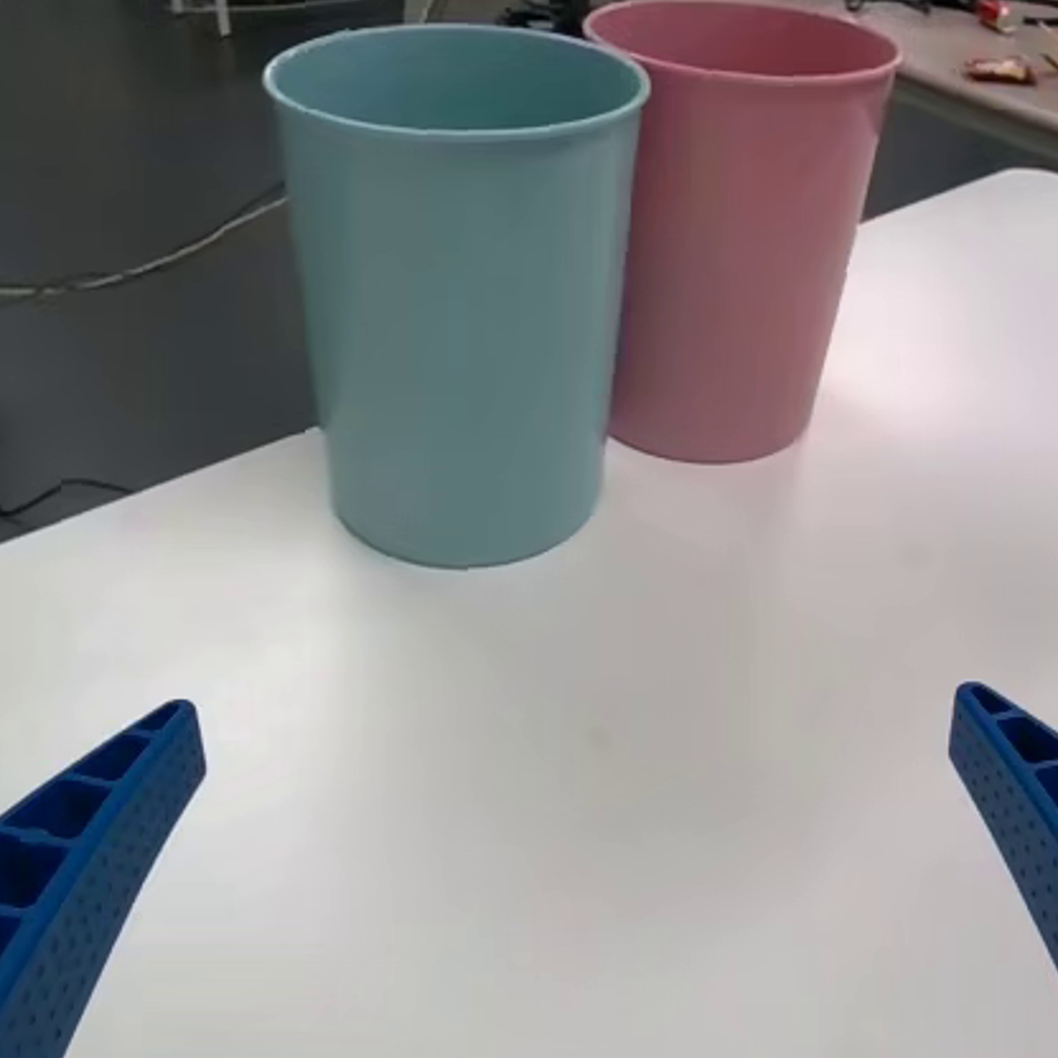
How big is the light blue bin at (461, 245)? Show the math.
Real size ≈ 26.7 cm
Edges: (456, 26), (456, 565)
Apparent size = 565 - 26 = 539 px
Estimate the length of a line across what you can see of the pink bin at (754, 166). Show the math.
Real size ≈ 26.3 cm
Edges: (743, 6), (743, 459)
Apparent size = 459 - 6 = 453 px
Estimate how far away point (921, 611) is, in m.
0.483
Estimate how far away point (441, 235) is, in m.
0.388
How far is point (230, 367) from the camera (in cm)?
221.6
